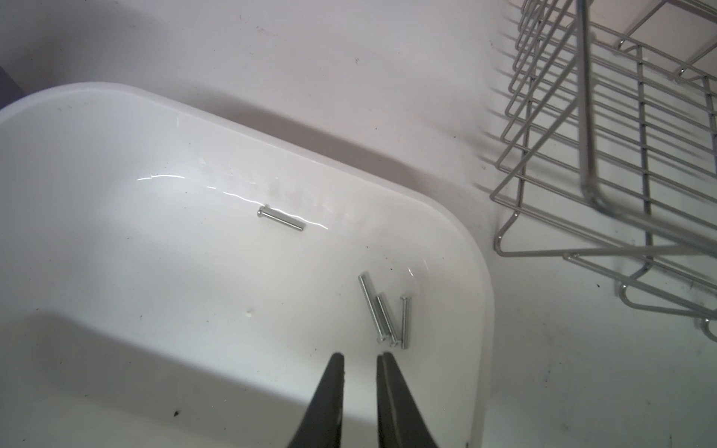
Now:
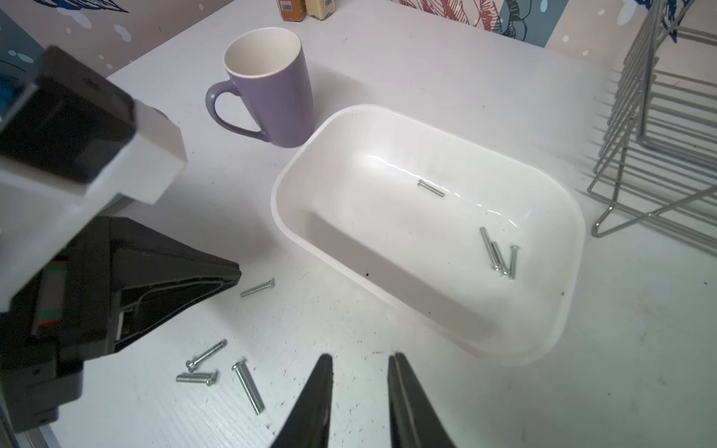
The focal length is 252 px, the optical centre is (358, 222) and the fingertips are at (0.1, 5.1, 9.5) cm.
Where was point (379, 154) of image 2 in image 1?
[181, 169]
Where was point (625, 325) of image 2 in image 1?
[530, 367]
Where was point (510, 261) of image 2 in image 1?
[402, 321]
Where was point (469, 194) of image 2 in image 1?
[340, 223]
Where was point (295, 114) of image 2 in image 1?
out of view
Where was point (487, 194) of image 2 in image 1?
[364, 224]
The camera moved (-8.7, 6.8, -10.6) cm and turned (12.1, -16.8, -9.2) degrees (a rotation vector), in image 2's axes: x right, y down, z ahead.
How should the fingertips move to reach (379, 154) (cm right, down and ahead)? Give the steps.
Same point in image 1: (181, 169)
Lens distortion: small
Without the rotation = (181, 169) rotated by (-12.1, 16.8, 9.2) degrees = (283, 209)
Shift in x = 283 − 379 = -96 px
Pixels from centre = 283 − 358 = -75 px
Depth = (focal length × move right − pixels from centre × move ahead) / shift = (252 × (-8.7) − (-75) × (-10.6)) / (-96) = (-2192.4 − 795) / (-96) = -2987.4 / (-96) = 31.1 cm
Right of the camera ≈ 2.5 cm
Down from the camera ≈ -7.8 cm
Offset = (right, down, depth) − fingertips = (2.5, -7.8, 31.1) − (0.1, 5.1, 9.5) = (2.4, -12.9, 21.6) cm
If I closed now, would that point be between the fingertips? no
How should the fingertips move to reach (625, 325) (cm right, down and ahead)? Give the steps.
Same point in image 1: (530, 367)
Lens distortion: small
Without the rotation = (530, 367) rotated by (-12.1, 16.8, 9.2) degrees = (683, 573)
Shift in y = 573 − 325 = 248 px
Pixels from centre = 573 − 222 = 351 px
Depth = (focal length × move down − pixels from centre × move ahead) / shift = (252 × 6.8 − 351 × (-10.6)) / 248 = (1713.6 − (-3720.6)) / 248 = 5434.2 / 248 = 21.9 cm
Right of the camera ≈ 23.3 cm
Down from the camera ≈ 8.4 cm
Offset = (right, down, depth) − fingertips = (23.3, 8.4, 21.9) − (0.1, 5.1, 9.5) = (23.2, 3.3, 12.4) cm
If I closed now, would that point be between the fingertips? no
